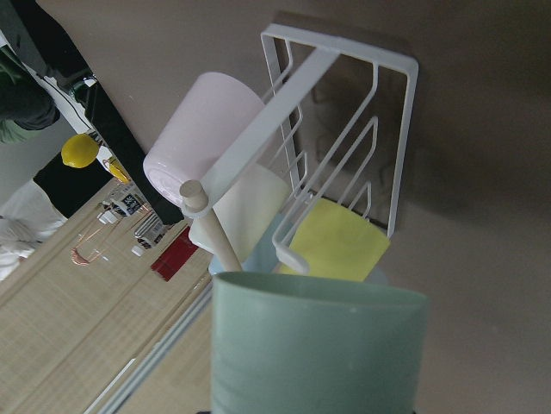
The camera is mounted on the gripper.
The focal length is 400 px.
less depth (the surface at (414, 190) vs the surface at (273, 318)): The surface at (273, 318)
lens-to-surface at (541, 92) distance: 10 inches
the surface at (340, 229) distance from lens: 12 inches
closest to lens, the surface at (262, 339) or the surface at (430, 159): The surface at (262, 339)
the surface at (200, 85) camera depth: 12 inches
the surface at (262, 339) to the surface at (414, 190) dist: 12 inches
distance the surface at (541, 92) to the surface at (340, 229): 6 inches
